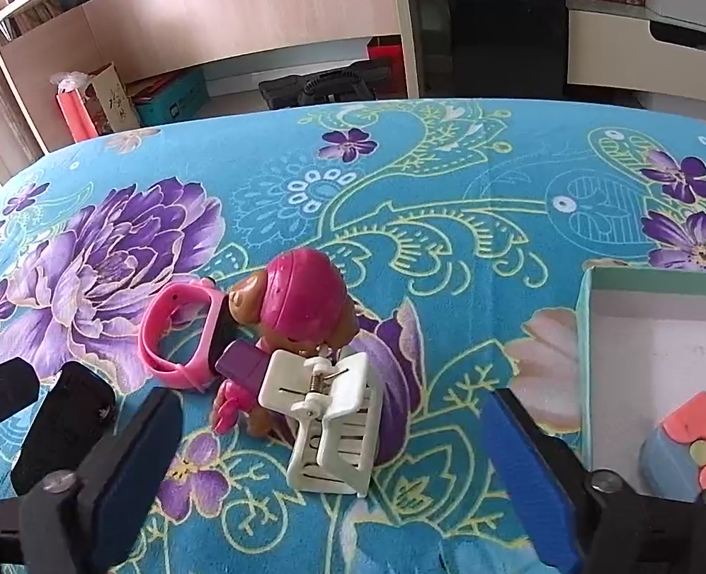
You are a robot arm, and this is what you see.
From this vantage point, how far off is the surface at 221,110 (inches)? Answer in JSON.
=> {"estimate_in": 58.8}
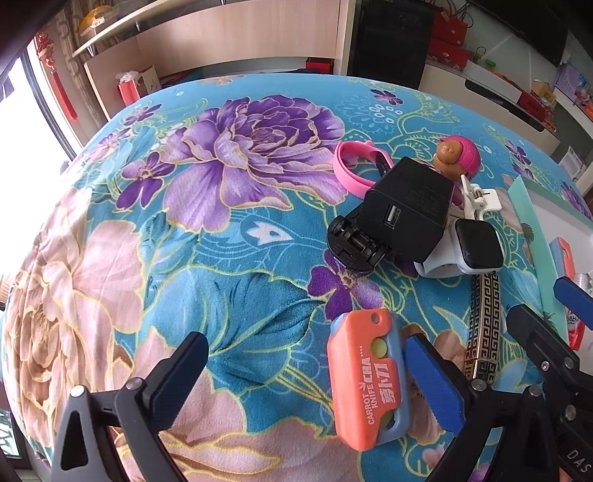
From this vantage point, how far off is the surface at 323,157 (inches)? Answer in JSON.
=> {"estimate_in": 7.7}
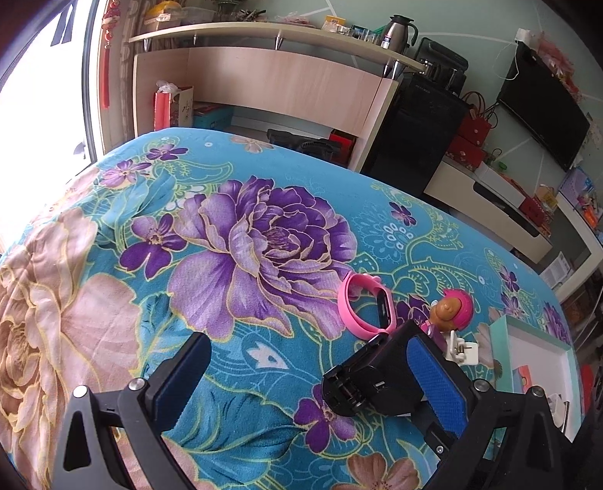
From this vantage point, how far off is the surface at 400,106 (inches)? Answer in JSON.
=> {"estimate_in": 36.1}
